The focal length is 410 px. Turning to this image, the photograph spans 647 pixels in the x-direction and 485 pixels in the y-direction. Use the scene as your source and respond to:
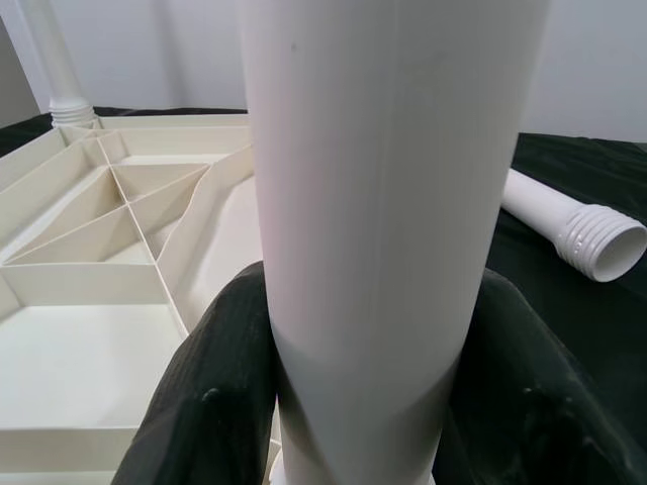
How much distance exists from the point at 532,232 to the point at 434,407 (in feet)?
1.054

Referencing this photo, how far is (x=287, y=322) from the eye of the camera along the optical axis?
62mm

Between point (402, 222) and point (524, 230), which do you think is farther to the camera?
point (524, 230)

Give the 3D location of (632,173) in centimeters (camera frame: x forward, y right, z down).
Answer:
(45.4, 34.6, -7.1)

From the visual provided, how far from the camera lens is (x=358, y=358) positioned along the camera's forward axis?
5.8cm

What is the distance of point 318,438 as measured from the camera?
0.226 ft

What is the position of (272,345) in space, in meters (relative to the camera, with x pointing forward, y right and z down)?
(0.068, -0.008, 0.018)

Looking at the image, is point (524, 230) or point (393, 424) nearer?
point (393, 424)

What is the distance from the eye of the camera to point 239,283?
70 mm

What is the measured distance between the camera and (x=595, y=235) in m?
0.268

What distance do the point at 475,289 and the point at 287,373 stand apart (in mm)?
32

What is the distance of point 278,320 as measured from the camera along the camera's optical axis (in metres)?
0.064

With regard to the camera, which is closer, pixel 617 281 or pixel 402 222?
pixel 402 222

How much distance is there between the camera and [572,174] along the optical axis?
0.458 meters

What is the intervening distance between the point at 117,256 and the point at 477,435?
30.1 cm

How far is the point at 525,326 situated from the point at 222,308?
47 millimetres

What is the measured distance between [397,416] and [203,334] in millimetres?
33

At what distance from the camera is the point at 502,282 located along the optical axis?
0.071 metres

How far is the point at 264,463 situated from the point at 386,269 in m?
0.036

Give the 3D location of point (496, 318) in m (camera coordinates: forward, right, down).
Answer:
(0.064, 0.027, 0.013)

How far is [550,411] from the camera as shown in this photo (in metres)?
0.054
